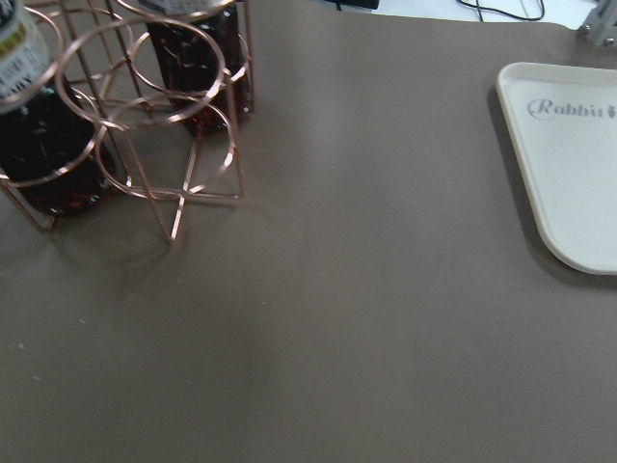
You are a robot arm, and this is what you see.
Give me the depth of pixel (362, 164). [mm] 368 millimetres from the camera.
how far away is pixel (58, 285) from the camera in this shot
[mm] Pixel (58, 285) sits about 295 millimetres away.
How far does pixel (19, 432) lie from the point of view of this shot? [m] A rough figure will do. Estimated at 0.25 metres.
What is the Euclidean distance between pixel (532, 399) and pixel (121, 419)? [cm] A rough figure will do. Around 25 centimetres, point to point.
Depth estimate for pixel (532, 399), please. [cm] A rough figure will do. 28 centimetres.
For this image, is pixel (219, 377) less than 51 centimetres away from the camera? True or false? true
